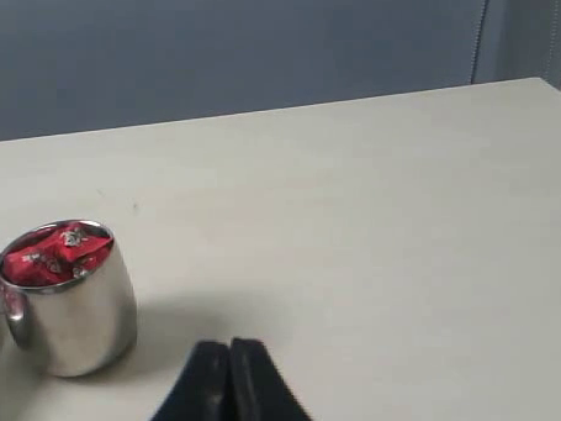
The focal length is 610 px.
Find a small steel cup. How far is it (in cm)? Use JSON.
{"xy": [74, 326], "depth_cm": 33.8}
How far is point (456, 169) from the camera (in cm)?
52.5
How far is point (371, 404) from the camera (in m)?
0.33
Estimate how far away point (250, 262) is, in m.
0.45
